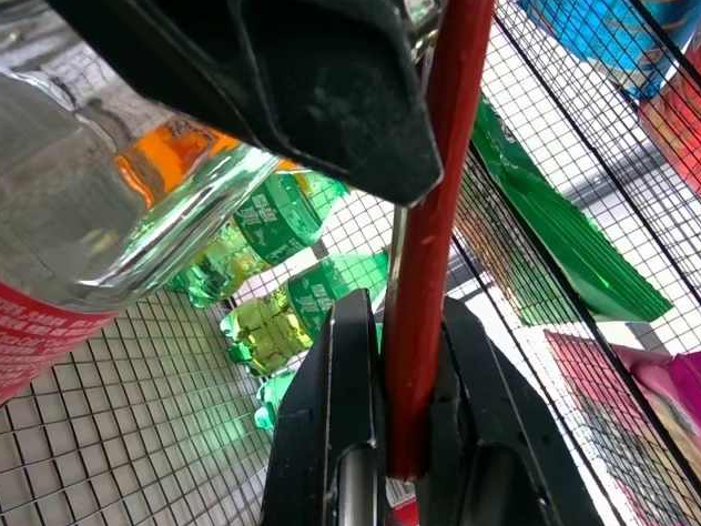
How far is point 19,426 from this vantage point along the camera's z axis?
16.2 cm

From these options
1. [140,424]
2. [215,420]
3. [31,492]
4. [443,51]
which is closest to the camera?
[443,51]

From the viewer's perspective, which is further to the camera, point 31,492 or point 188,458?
point 188,458

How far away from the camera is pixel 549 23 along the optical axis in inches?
13.34

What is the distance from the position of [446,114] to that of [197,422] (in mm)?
263

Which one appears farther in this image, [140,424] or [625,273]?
[140,424]

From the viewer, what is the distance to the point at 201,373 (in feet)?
0.983

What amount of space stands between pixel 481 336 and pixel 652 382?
13.2 centimetres

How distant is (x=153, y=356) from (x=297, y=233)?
0.391ft

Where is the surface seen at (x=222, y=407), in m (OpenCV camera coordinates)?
(-0.089, 0.101, 0.302)

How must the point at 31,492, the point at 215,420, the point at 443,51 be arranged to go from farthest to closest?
1. the point at 215,420
2. the point at 31,492
3. the point at 443,51

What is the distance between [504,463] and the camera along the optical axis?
0.059 m

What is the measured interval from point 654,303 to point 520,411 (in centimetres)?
13.4

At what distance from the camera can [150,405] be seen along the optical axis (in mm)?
236

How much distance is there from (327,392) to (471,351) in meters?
0.025

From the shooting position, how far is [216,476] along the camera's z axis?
25.8 centimetres

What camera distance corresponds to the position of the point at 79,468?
17.7cm

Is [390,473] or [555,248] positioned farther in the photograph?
[555,248]

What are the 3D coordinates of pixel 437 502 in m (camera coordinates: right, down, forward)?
(0.012, 0.034, 0.062)

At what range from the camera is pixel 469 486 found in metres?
0.062

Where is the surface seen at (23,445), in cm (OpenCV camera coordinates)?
(-12.3, 6.9, 16.1)

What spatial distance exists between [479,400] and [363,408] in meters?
0.017

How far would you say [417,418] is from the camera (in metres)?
0.065
